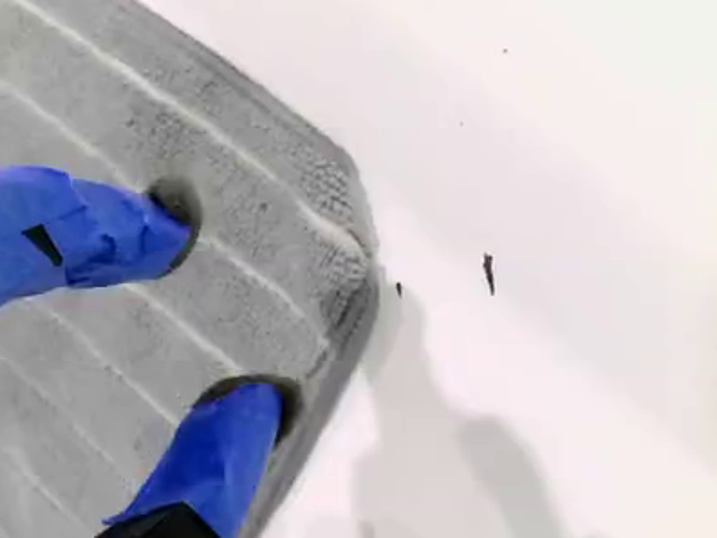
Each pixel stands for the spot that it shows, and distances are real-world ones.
The spot at pixel (595, 22) and the spot at pixel (674, 78) sit about 2 cm from each other.
The camera sees the spot at pixel (367, 434) at a depth of 20 cm.
From the viewpoint of this photo, the spot at pixel (248, 53) is 21 cm away.
The 3D distance between the spot at pixel (279, 278) and the spot at pixel (506, 235) comes to 6 cm.
Measured from the camera, the farther of the spot at pixel (100, 477) and the spot at pixel (506, 235) is the spot at pixel (100, 477).
Between the spot at pixel (279, 278) and the spot at pixel (674, 78), the nearer to the camera turns out to be the spot at pixel (674, 78).
